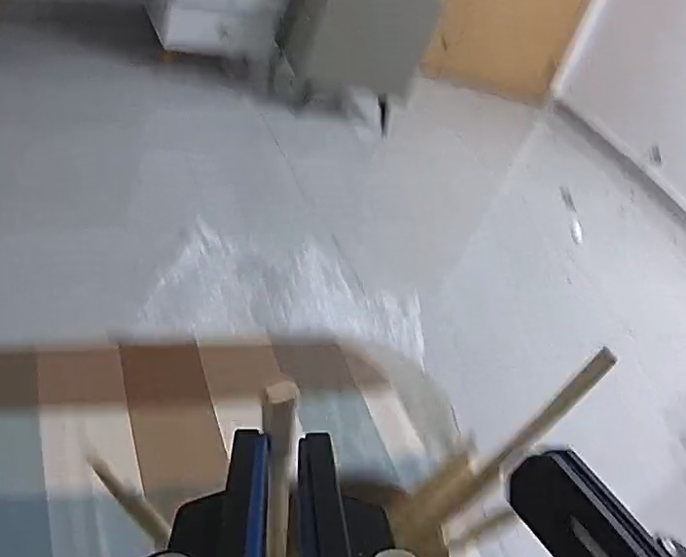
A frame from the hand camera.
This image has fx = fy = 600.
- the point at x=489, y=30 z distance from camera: 257.4 centimetres.
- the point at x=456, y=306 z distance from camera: 127.1 centimetres.
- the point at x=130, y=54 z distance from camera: 170.9 centimetres.
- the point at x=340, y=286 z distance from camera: 111.4 centimetres.
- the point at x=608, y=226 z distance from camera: 201.3 centimetres.
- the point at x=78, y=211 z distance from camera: 108.0 centimetres.
